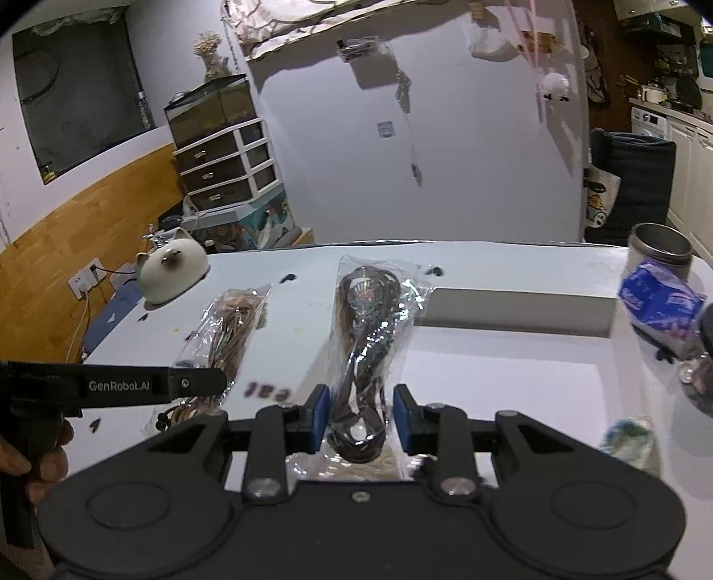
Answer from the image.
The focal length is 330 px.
The depth at the spot at 395,182 is 1.13 m.
From where the picture was taken, the spot at 455,305 is about 0.38 m away.
The z-distance from the camera to the spot at 416,408 is 0.11 m.
As for the spot at 375,378 and the spot at 526,92, the farther away is the spot at 526,92.
